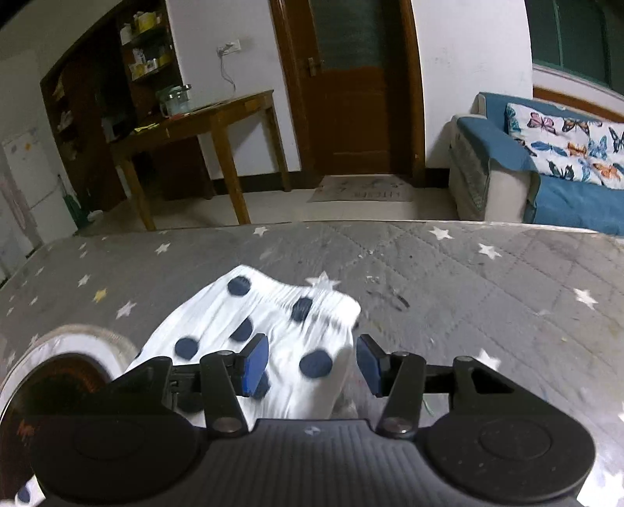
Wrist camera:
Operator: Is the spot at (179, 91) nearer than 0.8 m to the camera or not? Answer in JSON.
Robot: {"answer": false}
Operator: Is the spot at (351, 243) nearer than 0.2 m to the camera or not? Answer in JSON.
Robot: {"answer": false}
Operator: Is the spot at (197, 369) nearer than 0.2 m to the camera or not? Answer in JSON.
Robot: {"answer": true}
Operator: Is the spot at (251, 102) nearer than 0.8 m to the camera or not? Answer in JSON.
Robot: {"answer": false}
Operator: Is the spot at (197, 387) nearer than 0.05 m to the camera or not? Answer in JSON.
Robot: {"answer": false}
